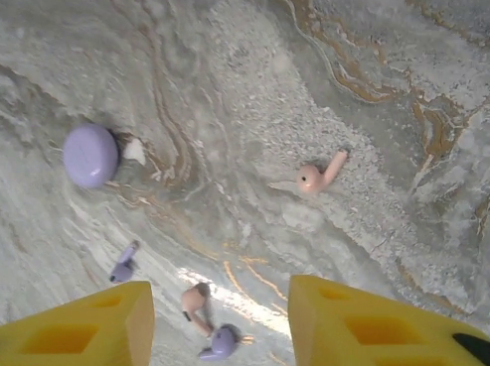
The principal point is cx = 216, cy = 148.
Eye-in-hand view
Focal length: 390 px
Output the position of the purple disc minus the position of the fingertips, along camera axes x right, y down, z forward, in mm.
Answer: (-93, -31, 194)
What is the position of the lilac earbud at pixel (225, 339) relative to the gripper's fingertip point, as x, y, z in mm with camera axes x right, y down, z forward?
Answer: (4, 87, 154)
